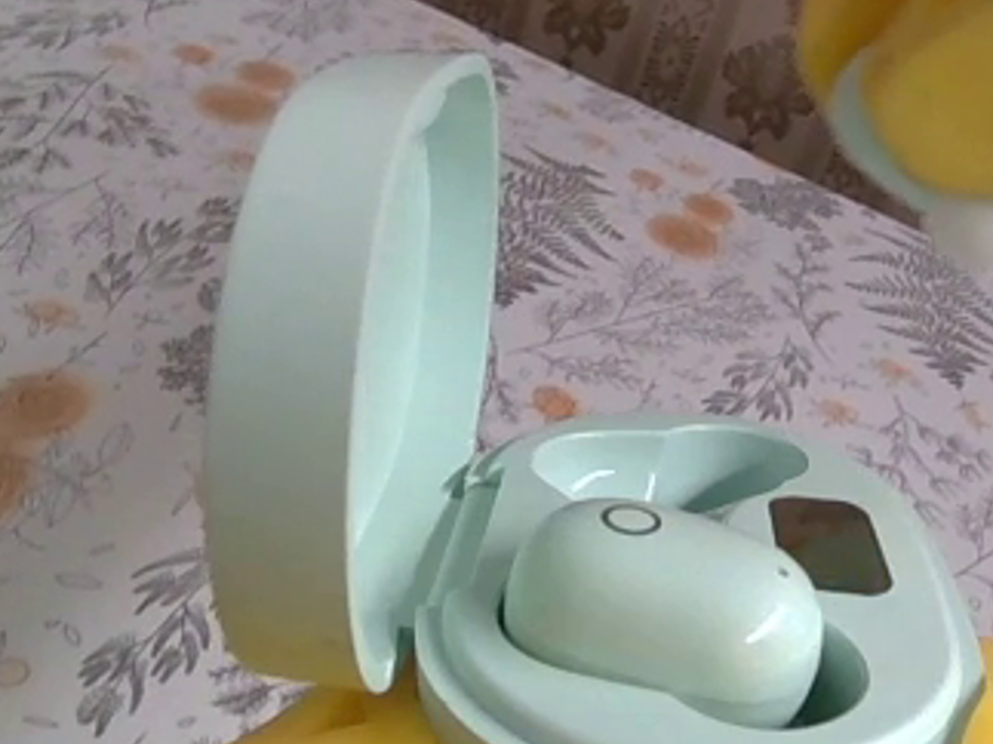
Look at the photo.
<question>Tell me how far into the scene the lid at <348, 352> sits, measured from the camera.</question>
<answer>roughly 6.1 cm</answer>
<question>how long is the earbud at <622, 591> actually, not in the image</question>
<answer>roughly 2.1 cm</answer>
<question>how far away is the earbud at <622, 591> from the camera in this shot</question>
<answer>roughly 7.5 cm</answer>
